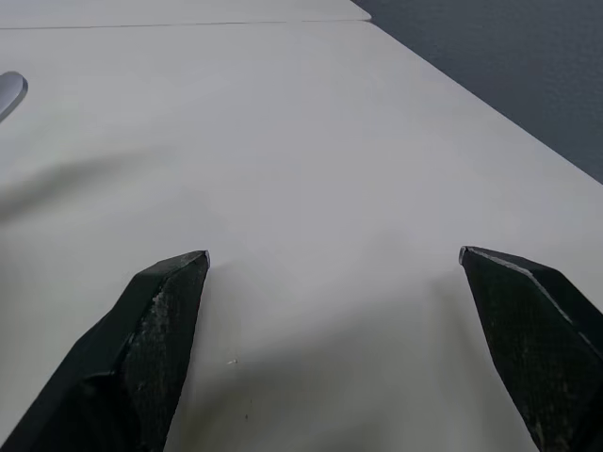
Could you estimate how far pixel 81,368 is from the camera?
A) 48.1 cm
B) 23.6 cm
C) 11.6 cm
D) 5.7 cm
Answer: D
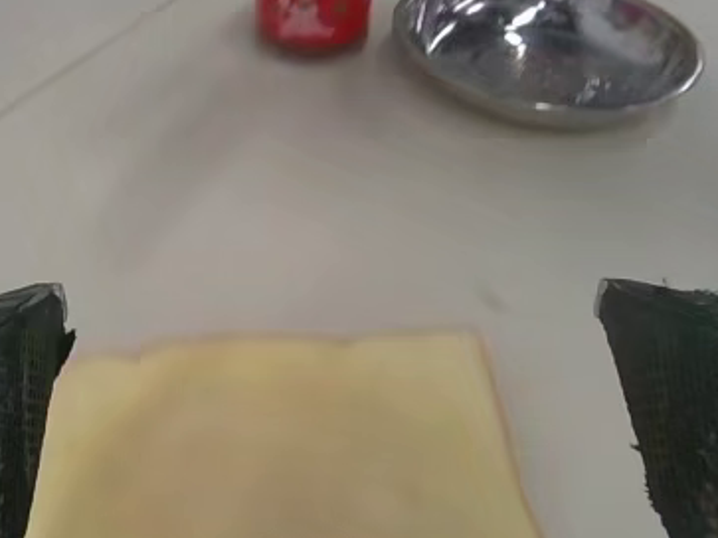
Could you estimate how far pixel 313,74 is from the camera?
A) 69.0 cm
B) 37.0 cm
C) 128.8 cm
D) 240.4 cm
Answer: B
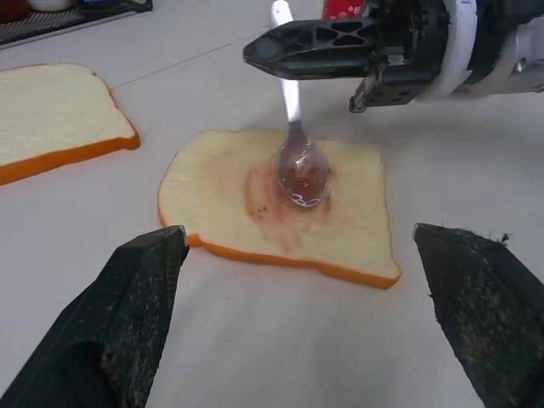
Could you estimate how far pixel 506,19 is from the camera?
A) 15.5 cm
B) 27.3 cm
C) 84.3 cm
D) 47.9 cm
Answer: A
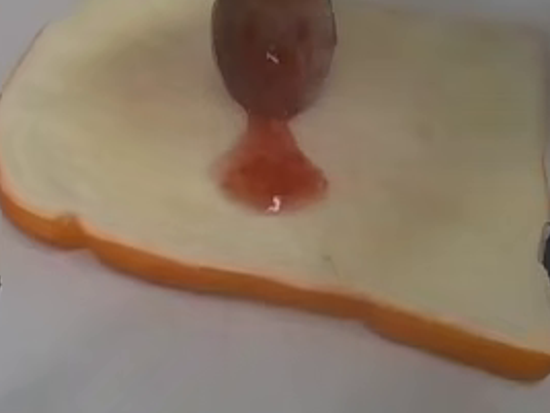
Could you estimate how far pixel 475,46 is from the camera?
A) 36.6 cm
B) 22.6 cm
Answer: B
